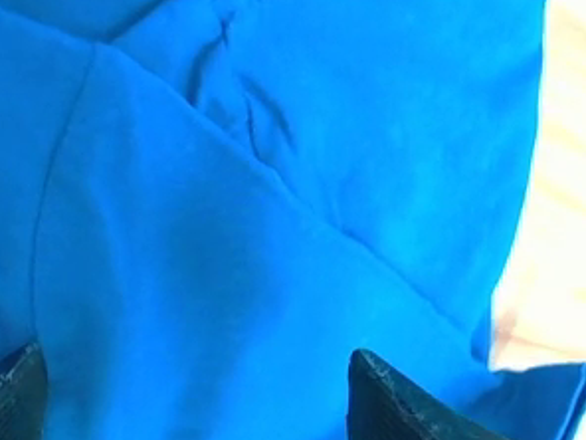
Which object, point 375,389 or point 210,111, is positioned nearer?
point 375,389

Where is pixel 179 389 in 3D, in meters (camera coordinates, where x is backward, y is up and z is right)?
(-0.161, -0.036, -0.024)

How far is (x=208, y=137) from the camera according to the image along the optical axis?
15.3 centimetres

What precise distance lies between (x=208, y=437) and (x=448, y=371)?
0.077 m

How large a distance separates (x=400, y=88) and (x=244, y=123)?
0.040 meters

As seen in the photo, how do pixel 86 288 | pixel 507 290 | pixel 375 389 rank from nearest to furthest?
1. pixel 375 389
2. pixel 86 288
3. pixel 507 290

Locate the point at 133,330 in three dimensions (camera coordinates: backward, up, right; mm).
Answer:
(-153, -22, -32)

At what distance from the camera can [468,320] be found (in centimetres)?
21.4

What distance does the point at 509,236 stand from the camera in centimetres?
21.5

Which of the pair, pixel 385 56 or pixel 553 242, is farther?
pixel 553 242

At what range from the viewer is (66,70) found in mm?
136

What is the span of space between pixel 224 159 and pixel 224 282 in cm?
2.6

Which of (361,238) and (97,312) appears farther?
(361,238)

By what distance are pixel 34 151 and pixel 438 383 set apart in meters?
0.128

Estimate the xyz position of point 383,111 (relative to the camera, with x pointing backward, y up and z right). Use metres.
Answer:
(-0.177, 0.024, 0.020)

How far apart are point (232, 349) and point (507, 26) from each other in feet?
0.328

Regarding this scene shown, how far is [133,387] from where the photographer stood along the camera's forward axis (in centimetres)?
15.6

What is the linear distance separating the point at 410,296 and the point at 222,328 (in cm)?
5.4

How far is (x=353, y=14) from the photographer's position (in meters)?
0.169

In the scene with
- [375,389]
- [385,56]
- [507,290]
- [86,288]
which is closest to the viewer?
[375,389]

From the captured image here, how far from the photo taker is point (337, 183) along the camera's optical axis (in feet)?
0.571

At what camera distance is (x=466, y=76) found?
0.616 ft

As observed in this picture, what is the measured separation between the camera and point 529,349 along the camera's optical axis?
24.5cm
